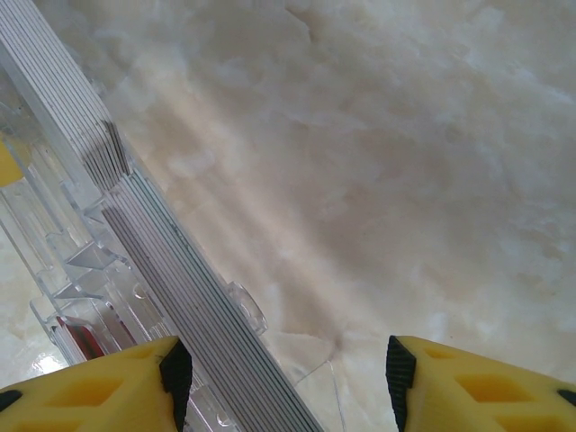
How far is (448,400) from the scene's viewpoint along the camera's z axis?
0.06 metres

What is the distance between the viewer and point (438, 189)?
0.19 m

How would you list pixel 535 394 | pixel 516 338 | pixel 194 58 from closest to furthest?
pixel 535 394, pixel 516 338, pixel 194 58

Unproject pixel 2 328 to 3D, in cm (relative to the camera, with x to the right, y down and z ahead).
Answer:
(-16.0, 6.1, 19.7)

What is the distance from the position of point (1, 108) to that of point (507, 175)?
11.47 inches

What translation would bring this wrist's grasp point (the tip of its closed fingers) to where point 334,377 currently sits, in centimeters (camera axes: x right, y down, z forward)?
(2.4, 4.7, 9.1)

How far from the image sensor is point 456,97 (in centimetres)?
19.5

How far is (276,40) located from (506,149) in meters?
0.14

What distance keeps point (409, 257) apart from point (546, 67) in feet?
0.43

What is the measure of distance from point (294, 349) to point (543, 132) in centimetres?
17.8

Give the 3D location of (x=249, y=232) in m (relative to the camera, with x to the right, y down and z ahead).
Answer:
(-0.021, 0.007, 0.194)

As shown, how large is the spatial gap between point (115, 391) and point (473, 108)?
0.21 meters

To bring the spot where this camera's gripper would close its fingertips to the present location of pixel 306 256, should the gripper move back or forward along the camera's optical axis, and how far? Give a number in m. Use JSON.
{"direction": "forward", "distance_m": 0.098}

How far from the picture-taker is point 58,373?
7.1cm

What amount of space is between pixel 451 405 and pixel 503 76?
0.649 feet

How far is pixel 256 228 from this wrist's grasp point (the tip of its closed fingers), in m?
0.11

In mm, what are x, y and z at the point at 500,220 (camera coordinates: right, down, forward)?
(113, 0, 187)

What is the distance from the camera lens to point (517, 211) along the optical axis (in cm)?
18.7

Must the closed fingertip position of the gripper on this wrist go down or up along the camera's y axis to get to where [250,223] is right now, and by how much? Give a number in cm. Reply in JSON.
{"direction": "up", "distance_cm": 3.3}

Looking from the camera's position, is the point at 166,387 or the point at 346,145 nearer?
the point at 166,387

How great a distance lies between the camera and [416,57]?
0.650ft

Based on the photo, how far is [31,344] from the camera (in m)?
0.20

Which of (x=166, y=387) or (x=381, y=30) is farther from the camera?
(x=381, y=30)

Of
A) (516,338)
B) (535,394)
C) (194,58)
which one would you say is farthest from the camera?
(194,58)

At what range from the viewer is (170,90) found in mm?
205

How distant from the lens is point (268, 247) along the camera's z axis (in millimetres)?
193
